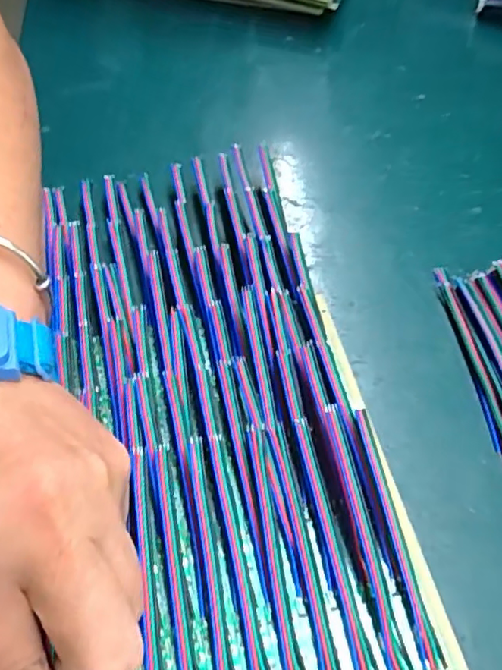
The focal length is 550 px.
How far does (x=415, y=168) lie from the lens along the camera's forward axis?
1.107 feet

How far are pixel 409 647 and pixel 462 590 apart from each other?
3.1cm

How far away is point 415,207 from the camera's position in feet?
1.06

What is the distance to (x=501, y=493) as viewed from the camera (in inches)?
9.39

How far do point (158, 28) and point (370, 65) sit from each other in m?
0.16

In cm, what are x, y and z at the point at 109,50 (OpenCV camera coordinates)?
(-10.2, -20.3, 38.6)

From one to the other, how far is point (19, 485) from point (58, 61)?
1.098 feet

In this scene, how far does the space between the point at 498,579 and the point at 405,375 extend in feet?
0.30

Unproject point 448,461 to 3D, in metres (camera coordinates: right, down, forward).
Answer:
(0.083, 0.054, 0.244)

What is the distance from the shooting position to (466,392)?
26.2 cm

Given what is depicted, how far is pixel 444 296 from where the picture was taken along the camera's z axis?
0.947 feet

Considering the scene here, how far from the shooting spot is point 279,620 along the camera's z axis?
20.6cm

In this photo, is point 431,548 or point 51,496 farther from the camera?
point 431,548

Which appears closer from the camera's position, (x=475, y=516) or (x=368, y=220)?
(x=475, y=516)

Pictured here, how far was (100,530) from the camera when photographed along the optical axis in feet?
0.52

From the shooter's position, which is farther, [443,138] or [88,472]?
[443,138]

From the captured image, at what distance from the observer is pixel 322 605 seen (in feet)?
0.69

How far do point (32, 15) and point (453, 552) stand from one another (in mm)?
434

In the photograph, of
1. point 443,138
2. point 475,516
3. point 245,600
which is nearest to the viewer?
point 245,600

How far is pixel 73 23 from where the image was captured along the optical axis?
1.311 feet

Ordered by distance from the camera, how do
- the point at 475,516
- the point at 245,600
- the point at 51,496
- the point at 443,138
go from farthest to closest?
the point at 443,138 > the point at 475,516 > the point at 245,600 > the point at 51,496

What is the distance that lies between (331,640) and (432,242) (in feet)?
0.67

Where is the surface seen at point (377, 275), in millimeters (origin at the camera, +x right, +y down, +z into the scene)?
(65, -32, 299)
